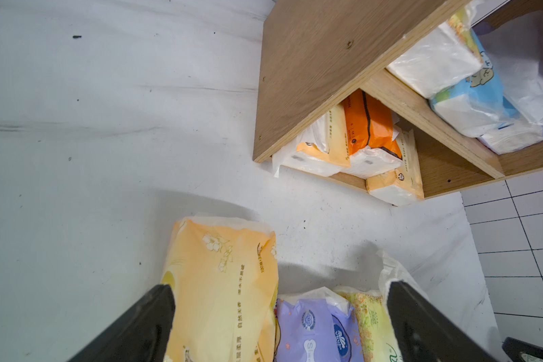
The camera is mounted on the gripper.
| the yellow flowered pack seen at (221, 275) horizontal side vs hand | left |
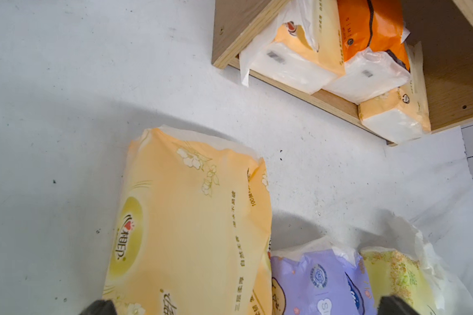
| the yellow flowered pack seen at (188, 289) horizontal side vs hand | left |
